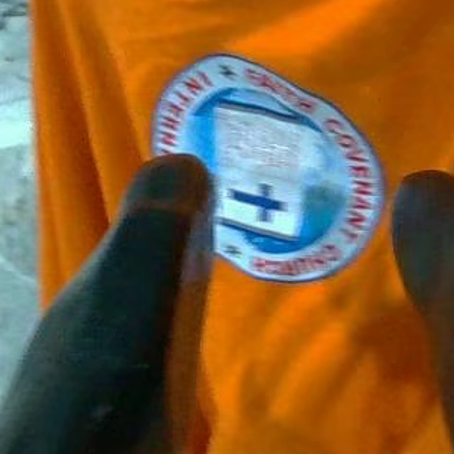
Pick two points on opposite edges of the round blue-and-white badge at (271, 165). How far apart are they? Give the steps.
Physical size ≈ 8.2 cm
Endpoints: (206, 58), (336, 271)
Apparent size = √((336 - 206)² + (271 - 58)²) = 250 px
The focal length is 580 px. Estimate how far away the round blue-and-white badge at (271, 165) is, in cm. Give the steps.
Distance = focal length · physical size / apparent size = 580 · 8.2 / 250 = 19.0 cm
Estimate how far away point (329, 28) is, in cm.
16.1
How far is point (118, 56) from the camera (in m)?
0.206
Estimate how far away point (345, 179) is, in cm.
18.1
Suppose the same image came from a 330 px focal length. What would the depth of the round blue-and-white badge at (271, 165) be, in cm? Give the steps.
Distance = focal length · physical size / apparent size = 330 · 8.2 / 250 = 10.8 cm
